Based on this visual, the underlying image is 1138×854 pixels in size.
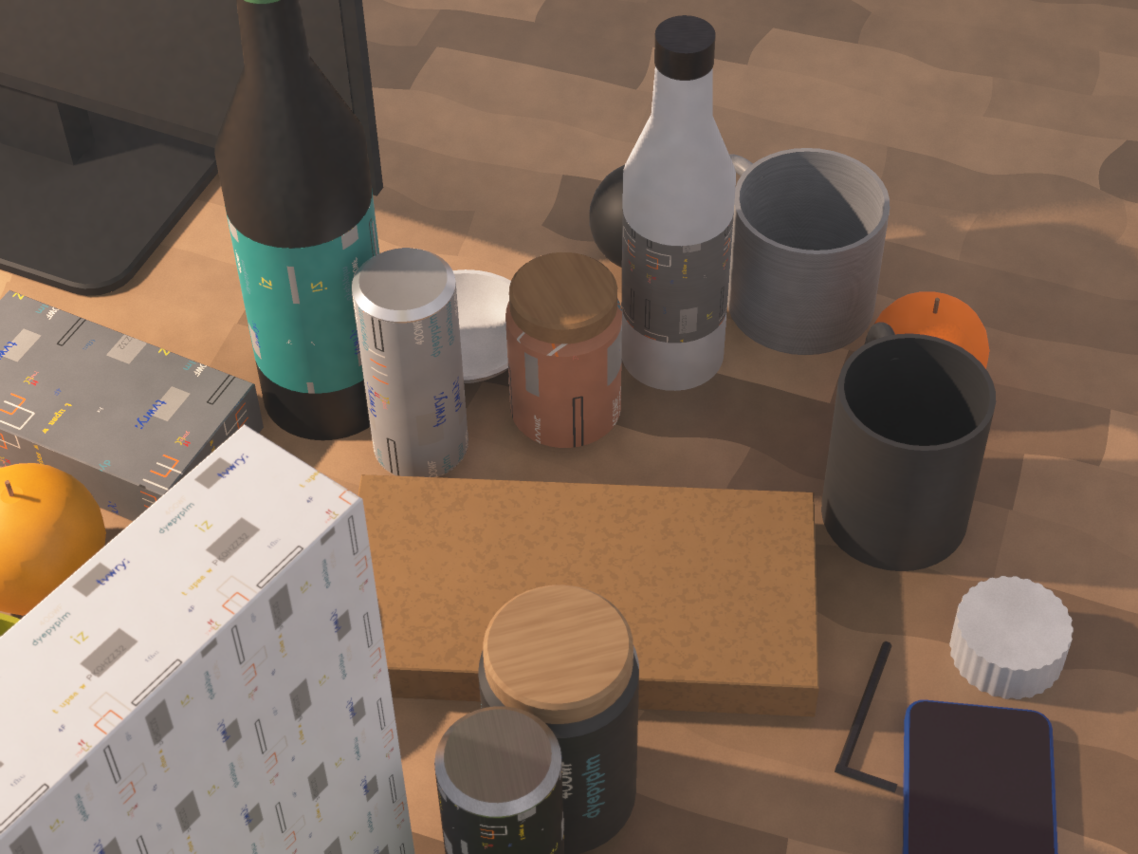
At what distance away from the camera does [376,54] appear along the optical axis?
132.7cm

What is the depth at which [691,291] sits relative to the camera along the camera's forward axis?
1065 millimetres

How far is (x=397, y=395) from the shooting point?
40.41 inches

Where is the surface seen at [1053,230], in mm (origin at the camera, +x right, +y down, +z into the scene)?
(298, -121, 1207)

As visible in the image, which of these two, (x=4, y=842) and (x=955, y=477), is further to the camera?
(x=955, y=477)

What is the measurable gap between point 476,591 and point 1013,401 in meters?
0.34

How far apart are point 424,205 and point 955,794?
50.8 cm

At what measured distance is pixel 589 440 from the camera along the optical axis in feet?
3.58

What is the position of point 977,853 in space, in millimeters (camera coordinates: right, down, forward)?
(192, 200, 922)

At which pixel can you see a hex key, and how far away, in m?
(859, 723), 0.974 m

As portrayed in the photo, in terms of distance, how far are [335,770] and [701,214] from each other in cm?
38.7

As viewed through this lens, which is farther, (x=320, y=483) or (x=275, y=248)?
(x=275, y=248)

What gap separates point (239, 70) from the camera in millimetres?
1098

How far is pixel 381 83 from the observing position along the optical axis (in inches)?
51.44

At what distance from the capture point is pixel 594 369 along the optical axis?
104.8cm

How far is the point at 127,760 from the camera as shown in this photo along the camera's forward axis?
0.64 meters

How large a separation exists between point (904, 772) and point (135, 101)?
1.928 feet

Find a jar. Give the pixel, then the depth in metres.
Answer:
(576, 695), 0.838 metres
